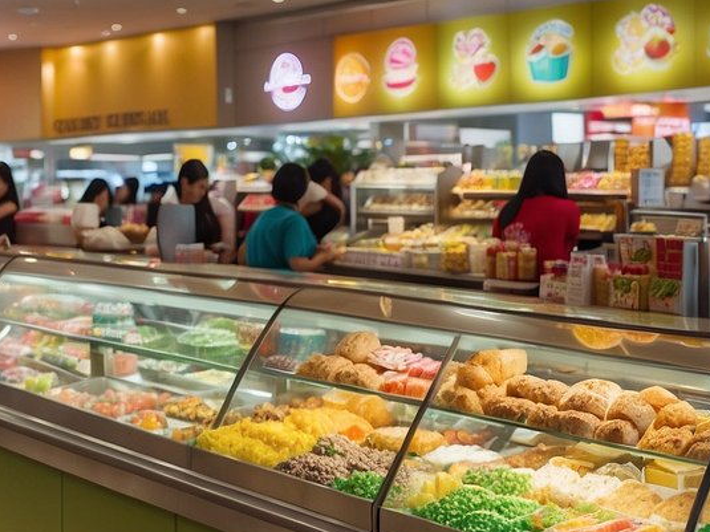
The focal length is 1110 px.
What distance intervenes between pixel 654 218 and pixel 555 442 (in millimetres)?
1896

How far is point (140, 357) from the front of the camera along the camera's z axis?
160 inches

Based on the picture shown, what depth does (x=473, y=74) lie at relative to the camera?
10.0 metres

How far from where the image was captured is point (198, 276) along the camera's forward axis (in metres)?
3.91

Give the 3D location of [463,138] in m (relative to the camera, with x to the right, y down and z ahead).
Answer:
(1.02, -1.19, 10.38)

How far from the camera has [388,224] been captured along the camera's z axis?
9767mm

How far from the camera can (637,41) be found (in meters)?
8.81

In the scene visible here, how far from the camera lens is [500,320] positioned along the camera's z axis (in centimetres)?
281

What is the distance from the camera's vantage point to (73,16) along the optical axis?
38.4 ft

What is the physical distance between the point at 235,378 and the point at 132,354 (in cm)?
91

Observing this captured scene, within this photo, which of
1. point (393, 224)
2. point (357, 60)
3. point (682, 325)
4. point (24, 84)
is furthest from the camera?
point (24, 84)

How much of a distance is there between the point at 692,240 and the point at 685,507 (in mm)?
1463

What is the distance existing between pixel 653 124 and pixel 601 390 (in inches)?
387

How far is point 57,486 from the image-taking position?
3.72 metres

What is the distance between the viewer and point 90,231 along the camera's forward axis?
257 inches

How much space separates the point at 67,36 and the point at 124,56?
69 centimetres

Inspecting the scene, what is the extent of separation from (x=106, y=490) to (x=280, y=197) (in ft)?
7.89

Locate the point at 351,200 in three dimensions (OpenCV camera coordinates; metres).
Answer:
(-0.04, -0.61, 10.50)

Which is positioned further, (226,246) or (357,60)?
(357,60)

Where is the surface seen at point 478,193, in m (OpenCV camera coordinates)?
(0.98, -0.58, 8.83)

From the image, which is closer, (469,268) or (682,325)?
(682,325)

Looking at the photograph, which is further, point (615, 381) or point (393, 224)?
point (393, 224)

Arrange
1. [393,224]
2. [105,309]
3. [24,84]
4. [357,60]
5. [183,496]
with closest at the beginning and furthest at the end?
[183,496] → [105,309] → [393,224] → [357,60] → [24,84]
